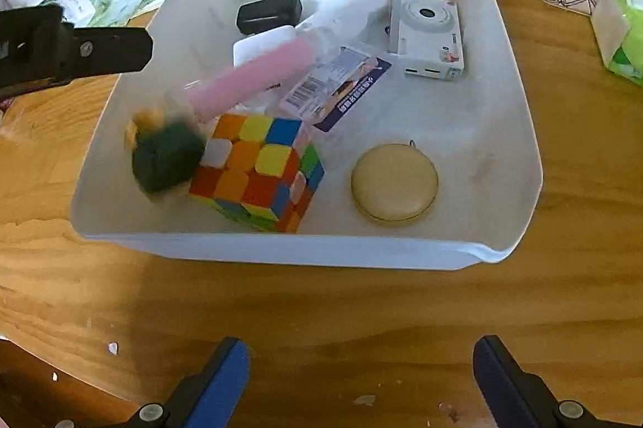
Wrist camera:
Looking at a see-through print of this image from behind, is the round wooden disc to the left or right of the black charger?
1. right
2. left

2.

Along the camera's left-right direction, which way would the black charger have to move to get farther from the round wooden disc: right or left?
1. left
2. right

1.

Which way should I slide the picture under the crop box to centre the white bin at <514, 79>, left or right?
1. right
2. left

2.

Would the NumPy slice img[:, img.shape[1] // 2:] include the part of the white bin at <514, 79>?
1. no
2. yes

2.

